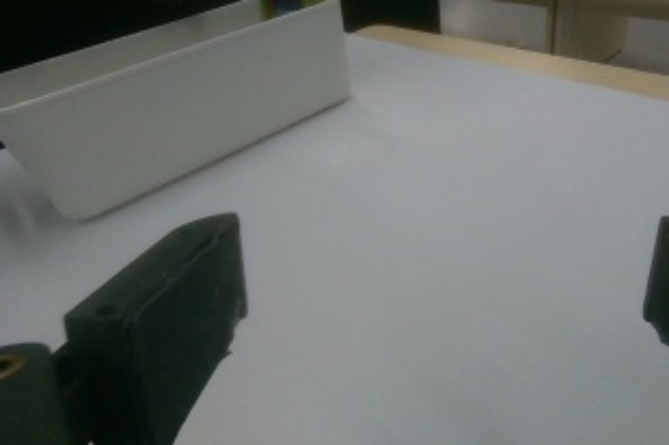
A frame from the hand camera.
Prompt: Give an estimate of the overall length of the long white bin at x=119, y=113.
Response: Around 25.7 cm long.

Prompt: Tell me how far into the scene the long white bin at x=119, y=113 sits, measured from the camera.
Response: About 32.4 cm.

